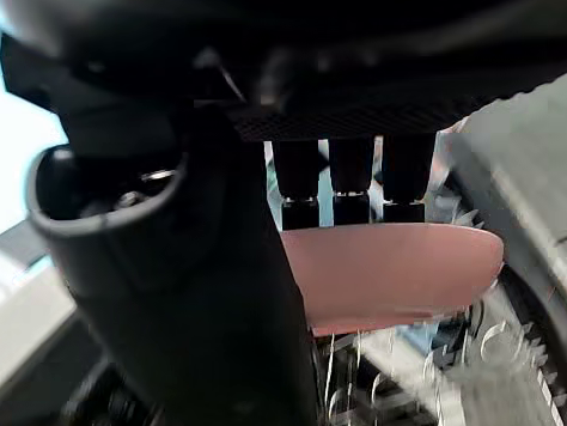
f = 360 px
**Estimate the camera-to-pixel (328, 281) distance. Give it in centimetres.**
9.1 centimetres.

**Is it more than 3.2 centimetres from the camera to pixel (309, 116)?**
Yes.

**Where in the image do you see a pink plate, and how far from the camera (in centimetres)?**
(396, 275), 9.7 centimetres

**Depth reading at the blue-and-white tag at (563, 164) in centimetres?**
I don't see any blue-and-white tag in this image.

